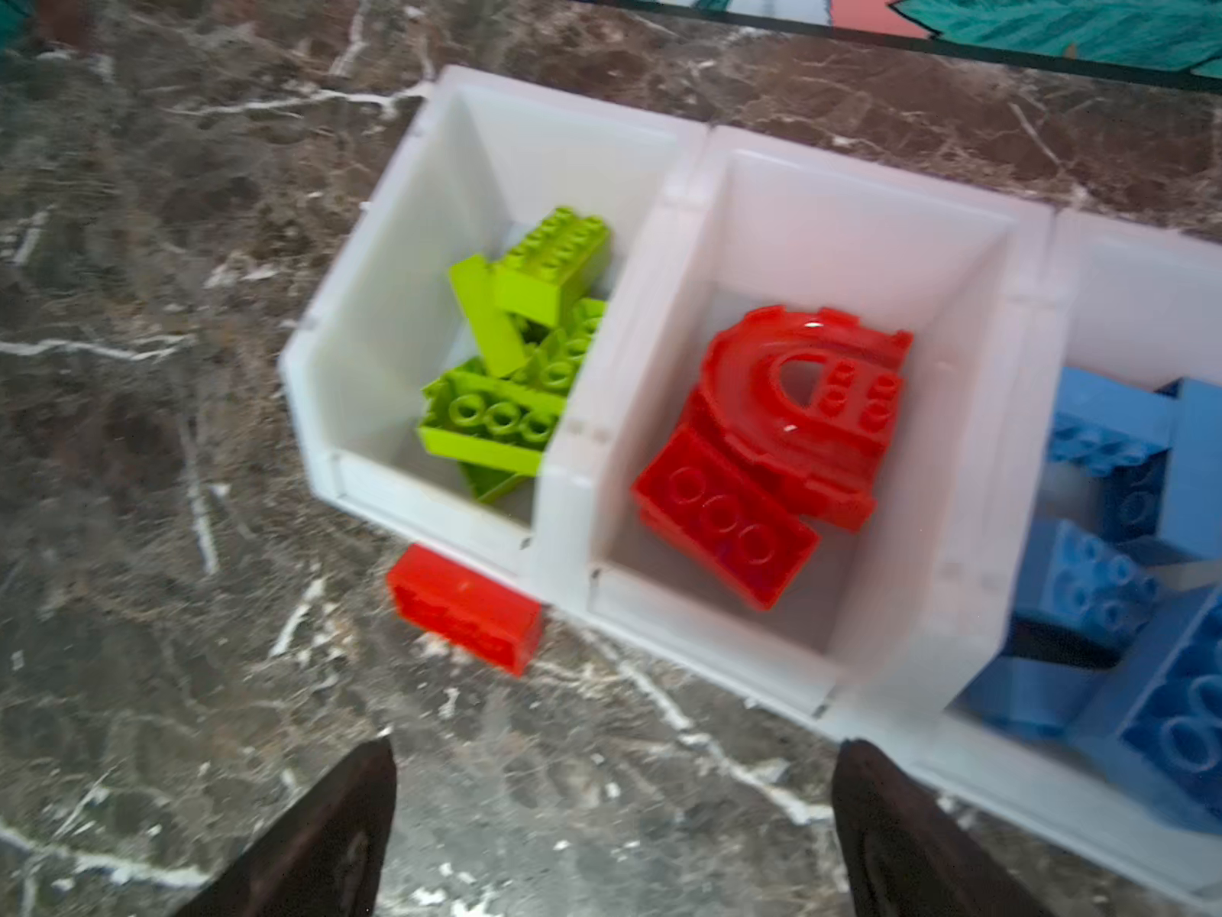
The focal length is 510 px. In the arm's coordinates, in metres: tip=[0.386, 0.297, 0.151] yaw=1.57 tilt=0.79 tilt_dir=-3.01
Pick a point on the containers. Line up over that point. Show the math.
Containers: at (438, 520)
Where the gripper would land: (648, 702)
Offset right in the picture ≈ -0.081 m
Offset up in the picture ≈ 0.068 m
Picture right, in the arm's axes = (cos(yaw), sin(yaw)) = (cos(1.57), sin(1.57)) = (0.001, 1.000)
Picture up, in the arm's axes = (-sin(yaw), cos(yaw)) = (-1.000, 0.001)
Move = offset right × picture right + offset up × picture up = -0.081 × (0.001, 1.000) + 0.068 × (-1.000, 0.001) = (-0.068, -0.081) m
Target = tip + move = (0.386, 0.297) + (-0.068, -0.081) = (0.318, 0.216) m
Length of the move = √((-0.068)² + (-0.081)²) = 0.106 m
Lined up already (within 0.02 m)? 0.106 ≥ 0.02, so no
